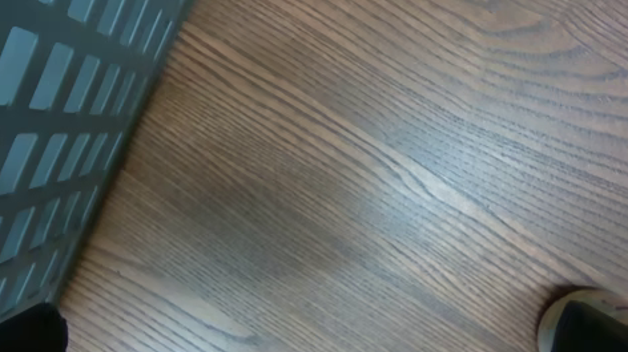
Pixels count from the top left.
the spot at pixel [598, 69] compared to the spot at pixel [1, 274], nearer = the spot at pixel [1, 274]
farther from viewpoint the spot at pixel [43, 117] vs the spot at pixel [375, 258] = the spot at pixel [375, 258]
the spot at pixel [83, 276] camera range = 0.31 metres
